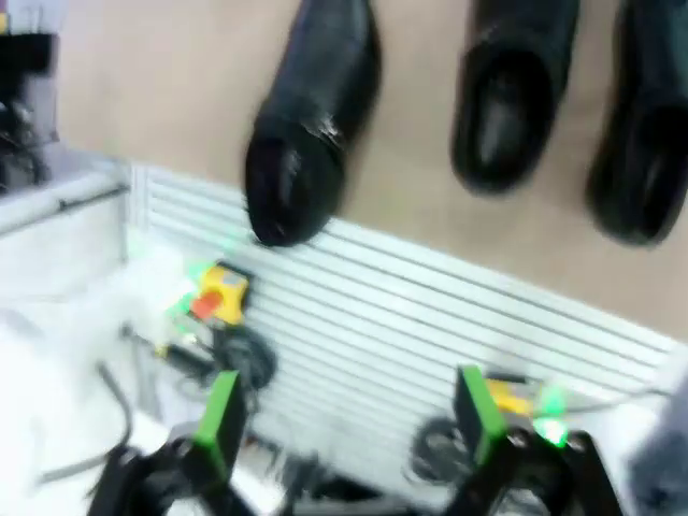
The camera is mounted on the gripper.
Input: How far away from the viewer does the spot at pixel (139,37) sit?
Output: Roughly 40.1 centimeters.
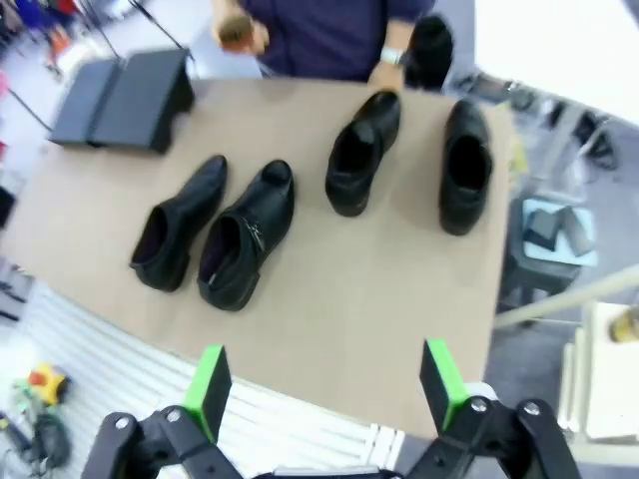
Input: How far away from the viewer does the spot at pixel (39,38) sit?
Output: Roughly 319.7 centimeters.
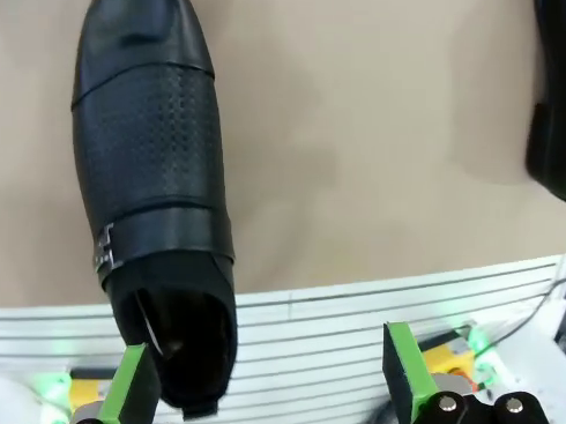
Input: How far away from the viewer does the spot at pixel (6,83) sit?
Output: Roughly 22.3 centimeters.
